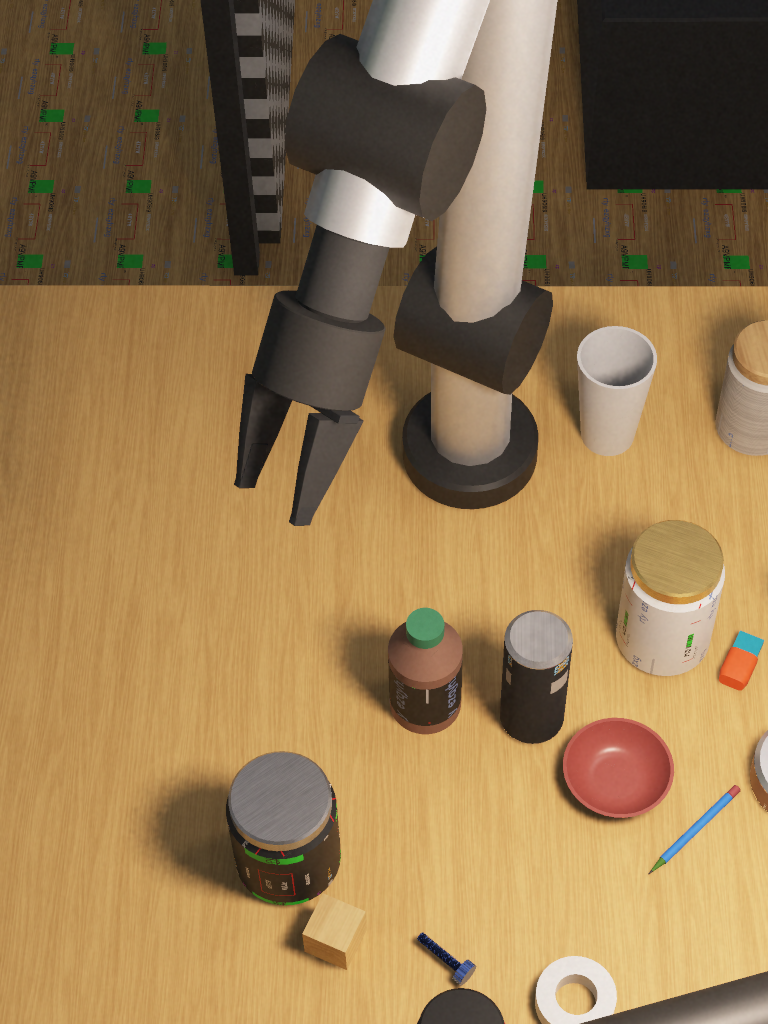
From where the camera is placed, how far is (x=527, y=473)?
1.79 m

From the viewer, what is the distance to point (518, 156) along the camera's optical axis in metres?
1.50

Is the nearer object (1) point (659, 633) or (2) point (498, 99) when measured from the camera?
(2) point (498, 99)

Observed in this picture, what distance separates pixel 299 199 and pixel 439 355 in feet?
5.44

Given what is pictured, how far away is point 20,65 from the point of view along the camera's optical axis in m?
3.43

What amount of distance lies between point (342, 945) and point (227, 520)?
1.400ft

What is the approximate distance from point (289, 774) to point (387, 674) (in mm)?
200

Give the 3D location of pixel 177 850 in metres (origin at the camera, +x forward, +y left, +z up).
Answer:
(1.619, 0.165, -0.271)

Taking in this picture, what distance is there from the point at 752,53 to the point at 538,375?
4.306 ft

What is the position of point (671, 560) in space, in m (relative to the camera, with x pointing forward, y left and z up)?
(1.610, -0.229, -0.039)

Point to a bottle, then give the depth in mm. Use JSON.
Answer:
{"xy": [425, 673], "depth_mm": 1595}

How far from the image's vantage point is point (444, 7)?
4.171 ft

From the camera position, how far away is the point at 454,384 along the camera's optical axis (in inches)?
66.43

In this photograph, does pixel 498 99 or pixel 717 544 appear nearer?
pixel 498 99

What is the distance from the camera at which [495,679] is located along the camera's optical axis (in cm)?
170.0

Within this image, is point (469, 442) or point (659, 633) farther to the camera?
point (469, 442)

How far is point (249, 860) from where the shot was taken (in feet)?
5.03

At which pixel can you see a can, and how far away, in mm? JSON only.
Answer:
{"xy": [535, 676], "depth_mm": 1567}

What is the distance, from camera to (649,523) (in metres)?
1.78
